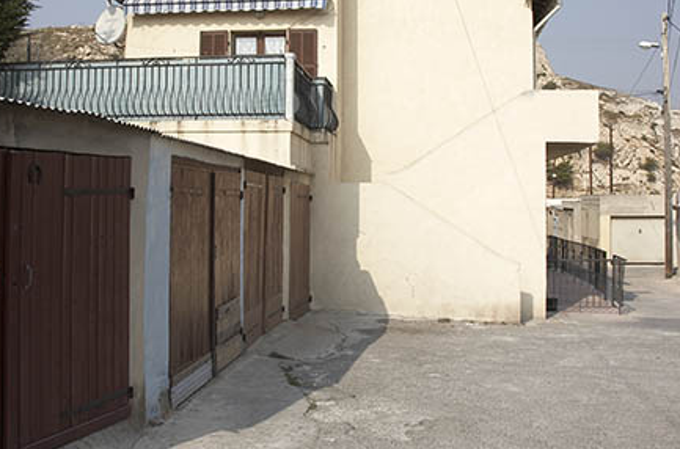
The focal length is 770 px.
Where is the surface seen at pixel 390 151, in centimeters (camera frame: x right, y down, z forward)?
(100, -147, 1535)

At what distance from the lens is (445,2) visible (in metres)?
15.1

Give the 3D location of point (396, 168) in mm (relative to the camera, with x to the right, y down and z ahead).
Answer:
(1126, -1121, 15345)

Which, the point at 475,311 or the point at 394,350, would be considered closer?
the point at 394,350

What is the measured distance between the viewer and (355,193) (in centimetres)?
1445

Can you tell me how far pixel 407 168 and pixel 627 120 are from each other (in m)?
64.3

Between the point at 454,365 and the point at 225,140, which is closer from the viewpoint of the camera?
the point at 454,365

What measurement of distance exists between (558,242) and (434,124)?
1206 cm

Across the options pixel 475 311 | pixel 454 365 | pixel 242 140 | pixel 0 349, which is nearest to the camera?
pixel 0 349

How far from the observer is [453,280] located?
1452 centimetres

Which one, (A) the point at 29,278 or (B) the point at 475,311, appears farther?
(B) the point at 475,311

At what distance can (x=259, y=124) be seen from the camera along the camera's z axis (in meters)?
12.2

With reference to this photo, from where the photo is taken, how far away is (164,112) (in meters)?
12.7

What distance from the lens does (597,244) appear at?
33.9 m

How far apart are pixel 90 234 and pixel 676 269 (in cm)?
2558

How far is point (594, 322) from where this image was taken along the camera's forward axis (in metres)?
14.7

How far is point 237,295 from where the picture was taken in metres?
9.51

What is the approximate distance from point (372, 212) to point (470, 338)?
3146mm

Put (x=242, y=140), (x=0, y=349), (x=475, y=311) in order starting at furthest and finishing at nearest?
1. (x=475, y=311)
2. (x=242, y=140)
3. (x=0, y=349)

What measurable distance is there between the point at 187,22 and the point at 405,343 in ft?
26.0

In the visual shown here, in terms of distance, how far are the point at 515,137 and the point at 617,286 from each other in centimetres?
431

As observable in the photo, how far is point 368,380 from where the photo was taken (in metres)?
9.13

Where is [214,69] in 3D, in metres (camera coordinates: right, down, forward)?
(-2.06, -2.55, 12.51)
